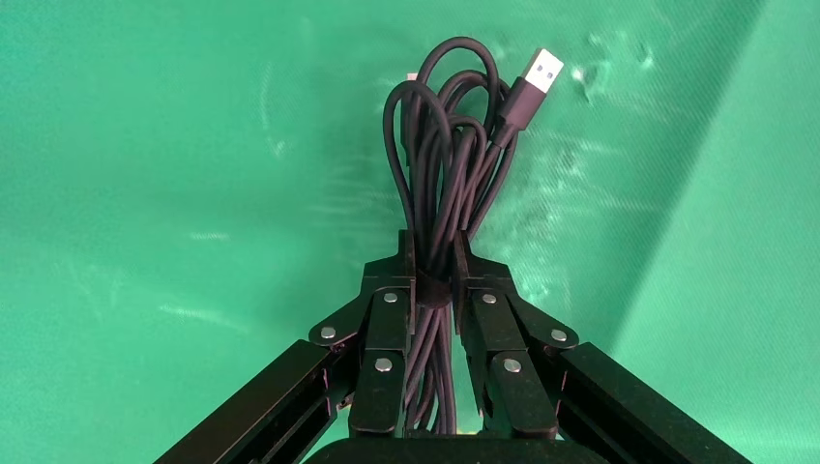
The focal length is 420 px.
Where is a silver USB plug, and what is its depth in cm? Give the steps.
Pixel: (538, 75)
Opposite edges: (534, 86), (553, 55)
Size in pixels = √((553 − 534)² + (86 − 55)²) = 36 px
Physical size ≈ 1.5 cm
Distance from the camera = focal length × physical size / size in pixels = 420 × 1.5 / 36 = 17.5 cm
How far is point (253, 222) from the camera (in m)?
0.191
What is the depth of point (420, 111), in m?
0.153
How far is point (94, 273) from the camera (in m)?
0.204
